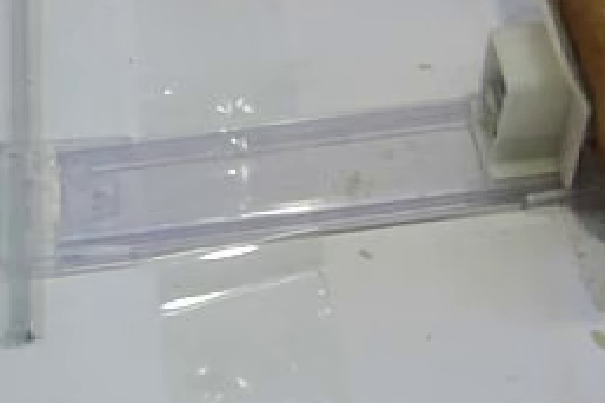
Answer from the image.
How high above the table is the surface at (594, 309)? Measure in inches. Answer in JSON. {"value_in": 0.0}
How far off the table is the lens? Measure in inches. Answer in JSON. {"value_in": 10.6}
